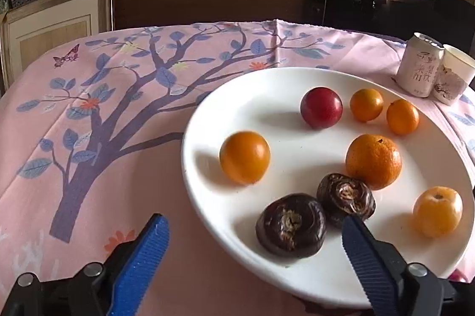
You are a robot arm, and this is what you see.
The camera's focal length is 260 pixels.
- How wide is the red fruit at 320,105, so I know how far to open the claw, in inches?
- 1.6 in
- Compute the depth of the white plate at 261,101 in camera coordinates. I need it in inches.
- 10.3 in
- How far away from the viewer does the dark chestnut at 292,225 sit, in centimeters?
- 14.9 cm
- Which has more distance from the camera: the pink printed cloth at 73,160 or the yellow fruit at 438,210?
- the pink printed cloth
